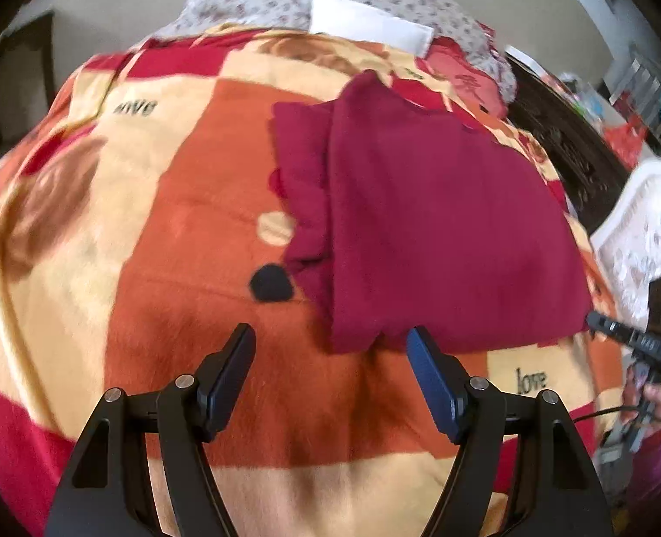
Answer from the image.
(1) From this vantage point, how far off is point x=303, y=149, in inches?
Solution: 6.8 inches, roughly.
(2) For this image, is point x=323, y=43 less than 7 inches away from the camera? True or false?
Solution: false
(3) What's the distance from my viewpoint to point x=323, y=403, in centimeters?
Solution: Somewhere near 13.2 centimeters.
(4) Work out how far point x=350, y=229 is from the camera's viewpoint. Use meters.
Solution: The depth is 0.155 meters.
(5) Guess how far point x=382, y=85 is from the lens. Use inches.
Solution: It's about 8.6 inches away.
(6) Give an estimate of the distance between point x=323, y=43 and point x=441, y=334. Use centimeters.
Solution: It's about 43.2 centimeters.
